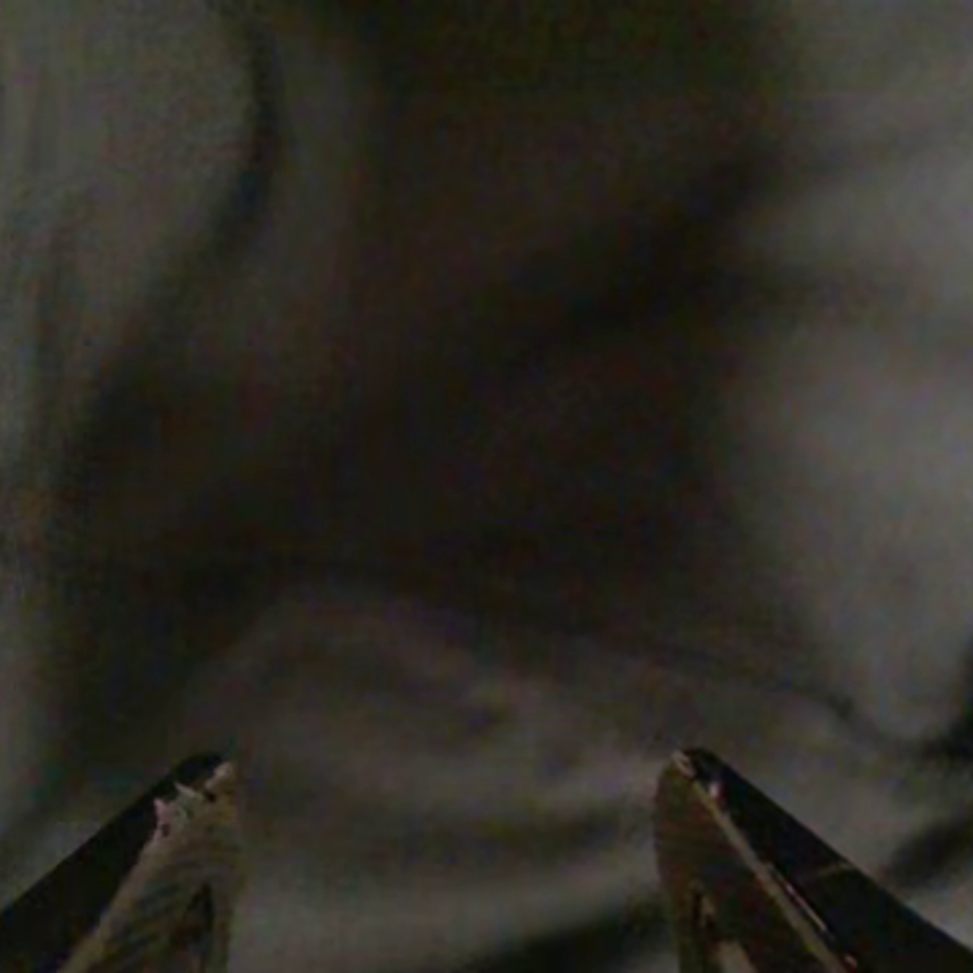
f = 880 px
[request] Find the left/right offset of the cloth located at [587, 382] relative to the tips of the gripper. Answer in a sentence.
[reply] That's 2.0 cm to the right.
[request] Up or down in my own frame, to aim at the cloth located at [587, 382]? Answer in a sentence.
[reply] Go up to aim at the cloth located at [587, 382].
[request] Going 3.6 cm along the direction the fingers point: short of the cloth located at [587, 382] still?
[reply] Yes
